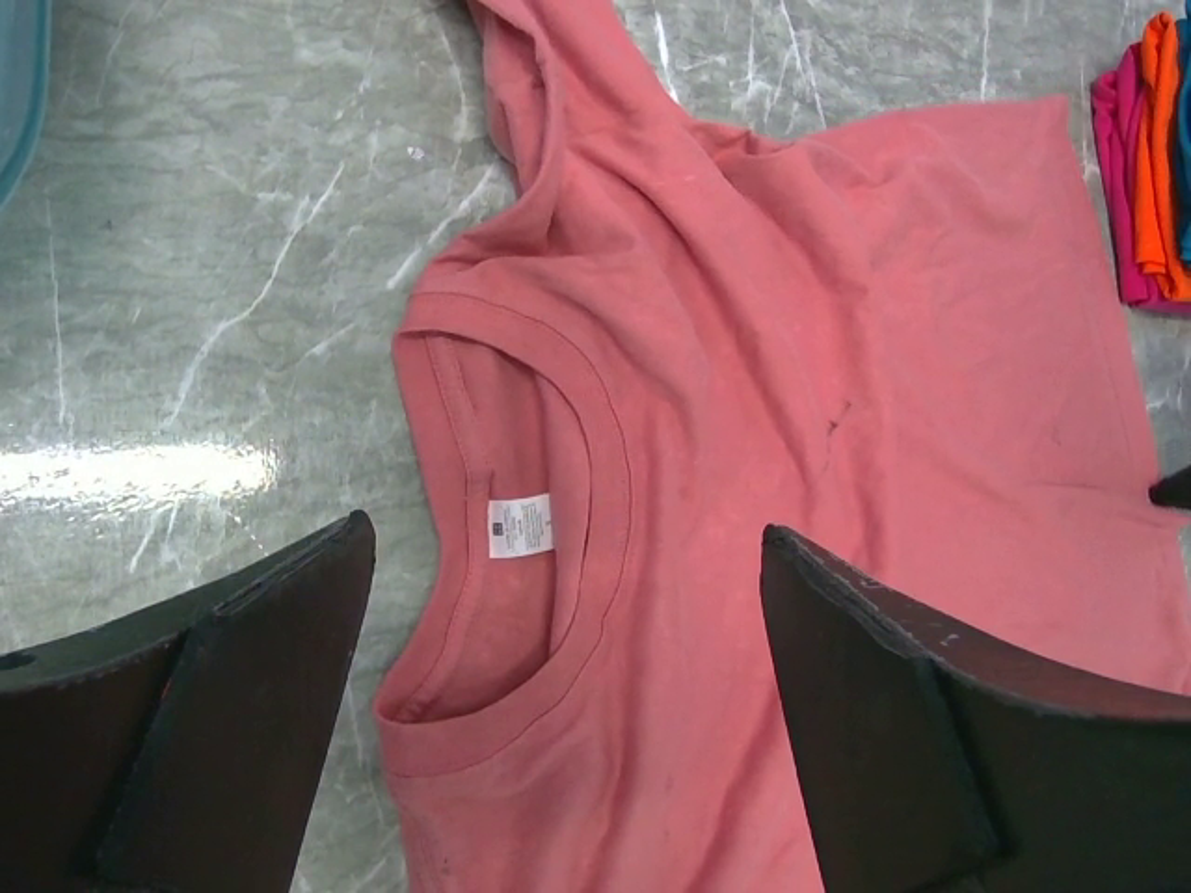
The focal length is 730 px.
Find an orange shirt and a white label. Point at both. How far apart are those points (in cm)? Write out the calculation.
Orange shirt: at (1156, 246), depth: about 53.5 cm
White label: at (518, 529), depth: about 32.4 cm
Difference in the image plane: about 48.9 cm
Depth difference = 53.5 - 32.4 = 21.1 cm
Straight-line distance = sqrt(difference in the image plane^2 + depth difference^2) = sqrt(48.9^2 + 21.1^2) = 53.3 cm
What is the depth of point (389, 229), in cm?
32.1
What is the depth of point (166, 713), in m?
0.079
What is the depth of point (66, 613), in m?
0.254
